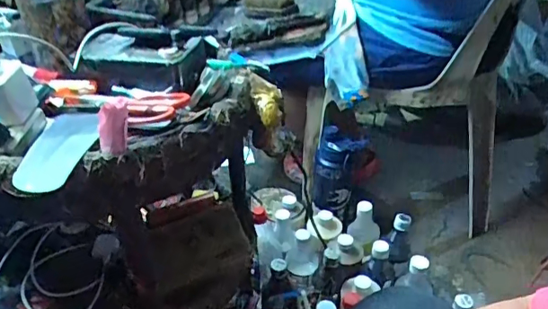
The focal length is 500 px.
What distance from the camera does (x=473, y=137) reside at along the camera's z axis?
1157mm

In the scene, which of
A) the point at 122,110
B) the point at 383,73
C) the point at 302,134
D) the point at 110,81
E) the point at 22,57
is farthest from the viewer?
the point at 302,134

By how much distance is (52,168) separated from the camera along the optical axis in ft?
1.59

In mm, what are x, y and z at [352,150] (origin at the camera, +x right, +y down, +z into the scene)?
(167, -9, 1060)

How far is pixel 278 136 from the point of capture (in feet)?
2.23

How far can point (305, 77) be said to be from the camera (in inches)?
41.05

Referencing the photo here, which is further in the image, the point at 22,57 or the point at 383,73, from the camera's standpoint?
the point at 383,73

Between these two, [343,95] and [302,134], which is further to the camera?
[302,134]

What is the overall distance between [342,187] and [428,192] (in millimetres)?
412

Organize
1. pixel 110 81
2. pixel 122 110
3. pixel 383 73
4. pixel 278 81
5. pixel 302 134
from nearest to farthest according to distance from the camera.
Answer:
pixel 122 110 < pixel 110 81 < pixel 383 73 < pixel 278 81 < pixel 302 134

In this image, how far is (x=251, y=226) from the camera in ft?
2.67

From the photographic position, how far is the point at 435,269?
3.702 ft

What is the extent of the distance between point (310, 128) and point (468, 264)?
1.564ft

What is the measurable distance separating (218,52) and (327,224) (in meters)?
0.46

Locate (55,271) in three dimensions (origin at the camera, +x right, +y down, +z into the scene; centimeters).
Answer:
(-33.3, 17.9, 76.0)

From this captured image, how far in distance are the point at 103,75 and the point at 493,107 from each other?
88.2 cm

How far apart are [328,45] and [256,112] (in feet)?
1.23

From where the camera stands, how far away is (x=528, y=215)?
4.228 feet

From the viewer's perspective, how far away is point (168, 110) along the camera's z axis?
0.56m

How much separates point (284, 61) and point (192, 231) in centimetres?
43.0

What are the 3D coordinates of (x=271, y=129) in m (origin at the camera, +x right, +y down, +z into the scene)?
(-0.003, -0.032, 0.655)

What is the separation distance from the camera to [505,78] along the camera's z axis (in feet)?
4.67

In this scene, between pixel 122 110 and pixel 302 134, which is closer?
pixel 122 110
